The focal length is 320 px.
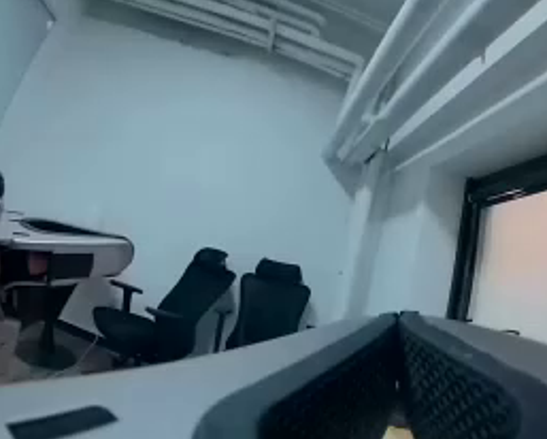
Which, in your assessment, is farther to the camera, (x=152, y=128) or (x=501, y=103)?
(x=152, y=128)

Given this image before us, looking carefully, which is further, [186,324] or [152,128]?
[152,128]

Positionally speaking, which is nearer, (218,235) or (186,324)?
(186,324)

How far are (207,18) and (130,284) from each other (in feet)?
6.81

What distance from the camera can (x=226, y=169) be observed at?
2612 mm

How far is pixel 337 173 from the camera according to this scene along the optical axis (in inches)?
103.05

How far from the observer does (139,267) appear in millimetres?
2541

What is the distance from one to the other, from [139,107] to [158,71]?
349 mm

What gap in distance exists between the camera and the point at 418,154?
181.3 centimetres

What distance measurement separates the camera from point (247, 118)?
2.65 m

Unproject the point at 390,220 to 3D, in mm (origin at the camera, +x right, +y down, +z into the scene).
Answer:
(761, 24, 2061)

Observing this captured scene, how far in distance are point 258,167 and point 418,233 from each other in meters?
1.44

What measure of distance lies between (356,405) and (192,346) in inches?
88.68

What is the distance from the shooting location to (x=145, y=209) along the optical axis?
2.58 m

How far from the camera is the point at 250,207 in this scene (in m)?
2.59

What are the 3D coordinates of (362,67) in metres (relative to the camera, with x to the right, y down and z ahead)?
(0.622, -1.157, 2.212)

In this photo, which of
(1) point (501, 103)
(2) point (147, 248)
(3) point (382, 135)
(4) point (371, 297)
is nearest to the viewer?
(1) point (501, 103)

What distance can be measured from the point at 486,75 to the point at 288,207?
181.9cm

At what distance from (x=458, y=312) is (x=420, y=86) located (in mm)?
1154

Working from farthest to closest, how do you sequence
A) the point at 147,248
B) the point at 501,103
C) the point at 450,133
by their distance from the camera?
the point at 147,248, the point at 450,133, the point at 501,103

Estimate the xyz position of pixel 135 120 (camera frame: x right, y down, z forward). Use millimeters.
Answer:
(-1149, -743, 2638)

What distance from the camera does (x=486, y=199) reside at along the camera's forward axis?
1377 mm

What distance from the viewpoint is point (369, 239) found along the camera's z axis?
88.83 inches
